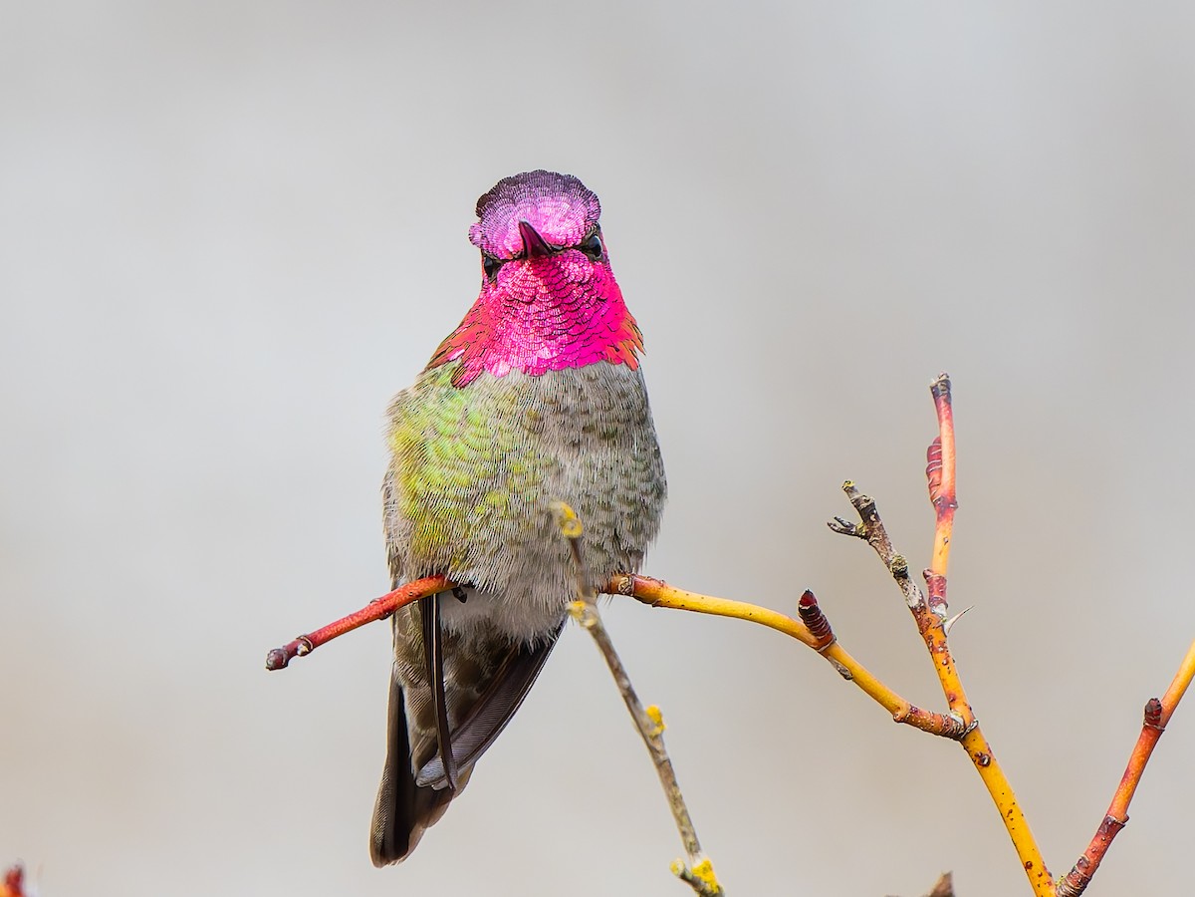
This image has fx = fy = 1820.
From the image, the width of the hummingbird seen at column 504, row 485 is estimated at 0.033 metres.
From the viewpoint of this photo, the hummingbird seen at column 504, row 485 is 0.212 metres away.
